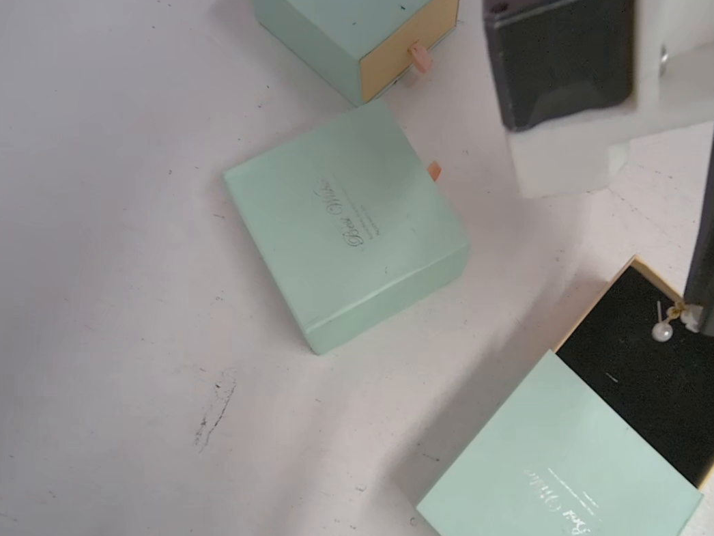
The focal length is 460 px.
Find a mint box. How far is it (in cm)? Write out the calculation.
Position in the image: (355, 227)
Edge pixels: (304, 134), (399, 311)
Span in the image = √((399 − 304)² + (311 − 134)²) = 201 px
Physical span ≈ 9.4 cm
Distance = focal length × physical span / span in the image = 460 × 9.4 / 201 = 21.5 cm
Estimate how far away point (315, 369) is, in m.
0.231
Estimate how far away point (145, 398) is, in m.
0.222
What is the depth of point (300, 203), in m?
0.217
